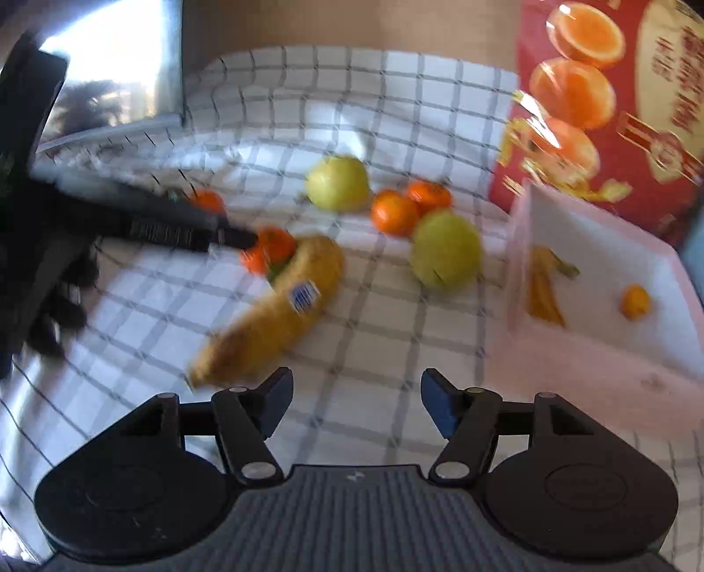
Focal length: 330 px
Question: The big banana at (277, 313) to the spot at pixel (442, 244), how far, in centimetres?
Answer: 12.3

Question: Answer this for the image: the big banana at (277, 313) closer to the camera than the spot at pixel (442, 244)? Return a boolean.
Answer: true

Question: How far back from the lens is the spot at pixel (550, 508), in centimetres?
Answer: 4.2

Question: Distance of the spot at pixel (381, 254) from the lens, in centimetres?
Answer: 29.1

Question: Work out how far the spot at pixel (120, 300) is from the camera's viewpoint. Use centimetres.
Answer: 24.5

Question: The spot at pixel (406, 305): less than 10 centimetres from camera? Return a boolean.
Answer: false

